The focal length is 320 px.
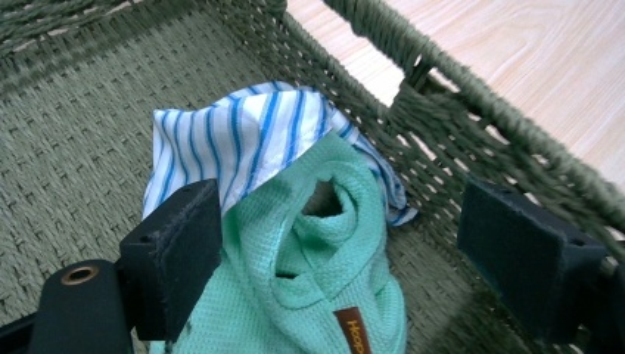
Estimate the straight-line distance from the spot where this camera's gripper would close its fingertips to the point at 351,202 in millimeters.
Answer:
70

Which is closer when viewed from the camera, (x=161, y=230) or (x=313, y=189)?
(x=161, y=230)

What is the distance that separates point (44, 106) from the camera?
22.2cm

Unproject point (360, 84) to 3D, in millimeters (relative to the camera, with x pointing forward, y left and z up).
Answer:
(164, -24, 47)

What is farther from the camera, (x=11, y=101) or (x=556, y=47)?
(x=556, y=47)

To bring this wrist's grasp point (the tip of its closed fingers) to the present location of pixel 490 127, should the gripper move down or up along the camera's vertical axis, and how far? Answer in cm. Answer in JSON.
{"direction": "up", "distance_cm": 2.5}

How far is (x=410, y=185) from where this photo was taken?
7.12 inches

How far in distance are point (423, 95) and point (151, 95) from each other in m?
0.194

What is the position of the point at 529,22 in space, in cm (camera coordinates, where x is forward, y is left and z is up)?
(29.4, -20.2, 14.3)

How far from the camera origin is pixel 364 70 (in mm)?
259

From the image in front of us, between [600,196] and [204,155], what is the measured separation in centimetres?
14.6

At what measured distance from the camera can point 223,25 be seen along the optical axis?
0.261m

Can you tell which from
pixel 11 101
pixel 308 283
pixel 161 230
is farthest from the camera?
pixel 11 101

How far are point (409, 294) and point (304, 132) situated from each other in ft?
0.389

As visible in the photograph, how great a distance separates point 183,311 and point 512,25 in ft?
1.146

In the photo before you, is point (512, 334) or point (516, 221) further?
point (512, 334)

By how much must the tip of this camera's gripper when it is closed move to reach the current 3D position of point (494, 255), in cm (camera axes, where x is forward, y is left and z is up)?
(-3.1, -3.8, -1.3)

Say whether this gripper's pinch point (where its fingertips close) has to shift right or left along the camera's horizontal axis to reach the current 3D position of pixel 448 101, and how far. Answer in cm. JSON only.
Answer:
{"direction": "right", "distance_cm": 4.1}

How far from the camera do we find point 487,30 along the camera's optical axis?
287 millimetres

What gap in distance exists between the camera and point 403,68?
126 mm

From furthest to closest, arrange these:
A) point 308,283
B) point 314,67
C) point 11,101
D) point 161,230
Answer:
point 11,101 > point 314,67 > point 308,283 > point 161,230

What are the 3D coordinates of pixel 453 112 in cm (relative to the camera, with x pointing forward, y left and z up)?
(12.1, -5.3, 2.4)

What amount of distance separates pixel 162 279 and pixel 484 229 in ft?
0.264

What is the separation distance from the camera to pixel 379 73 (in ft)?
0.850

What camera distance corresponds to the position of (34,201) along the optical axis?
0.197m

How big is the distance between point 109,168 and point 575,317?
0.238 m

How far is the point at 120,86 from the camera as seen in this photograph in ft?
0.765
